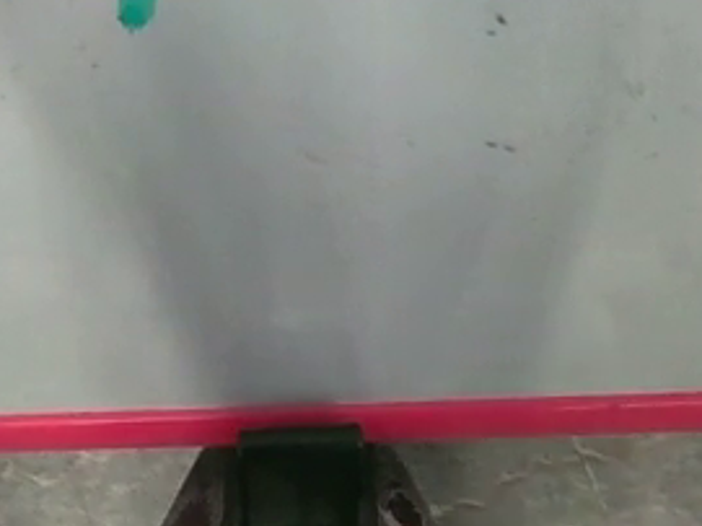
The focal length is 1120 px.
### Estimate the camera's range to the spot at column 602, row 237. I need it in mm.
The depth is 105 millimeters.

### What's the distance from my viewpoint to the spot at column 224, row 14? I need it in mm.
Estimated at 90 millimeters.

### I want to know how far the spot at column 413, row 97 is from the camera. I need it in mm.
It's about 96 millimeters away.

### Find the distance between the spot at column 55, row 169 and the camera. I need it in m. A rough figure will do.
0.10 meters, roughly.

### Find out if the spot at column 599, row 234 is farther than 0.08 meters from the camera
yes

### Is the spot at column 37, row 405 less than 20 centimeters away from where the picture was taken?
yes

